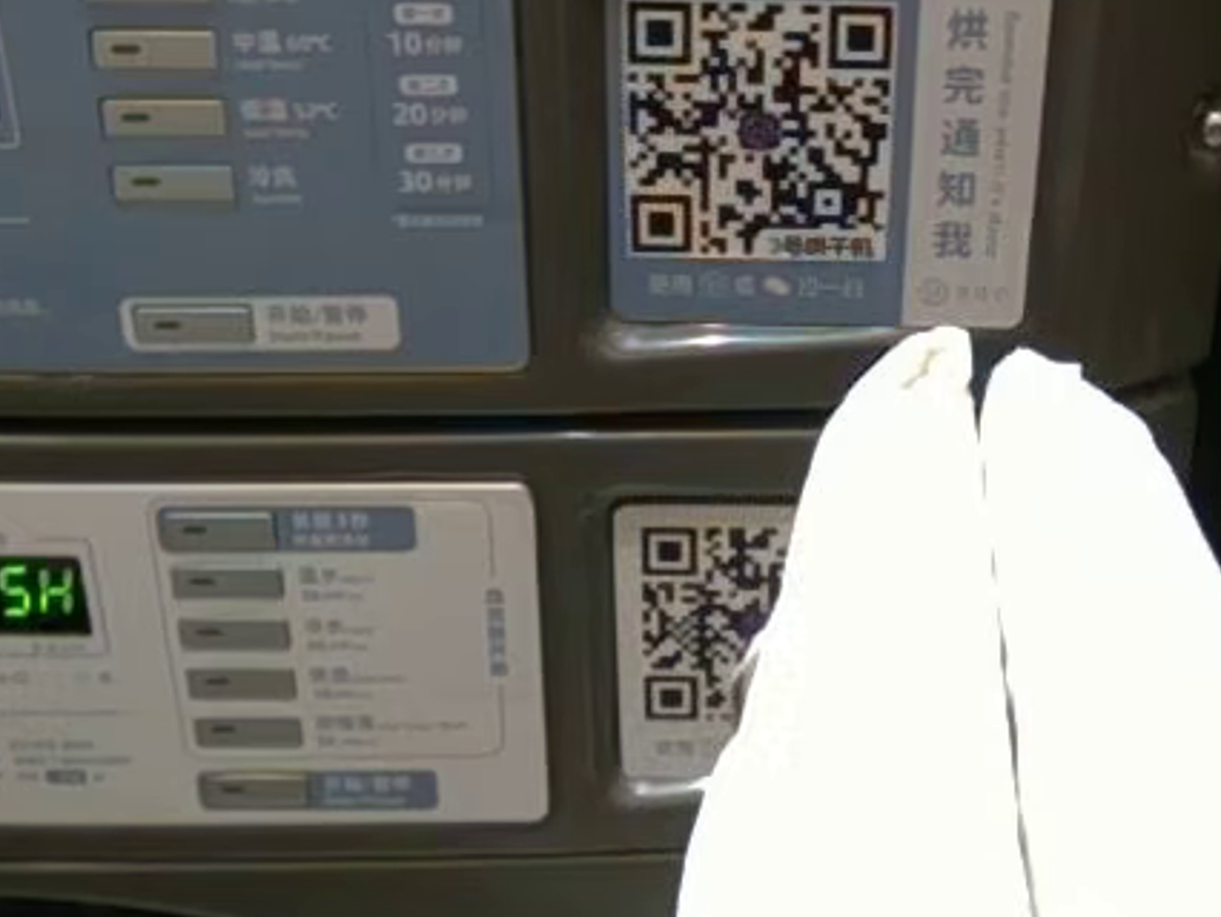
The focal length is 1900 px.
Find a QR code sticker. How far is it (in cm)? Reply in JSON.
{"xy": [758, 75], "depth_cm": 43.0}
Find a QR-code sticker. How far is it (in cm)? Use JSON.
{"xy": [695, 554], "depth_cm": 48.8}
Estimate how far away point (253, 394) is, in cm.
45.4
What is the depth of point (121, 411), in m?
0.455
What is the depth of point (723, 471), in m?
0.476
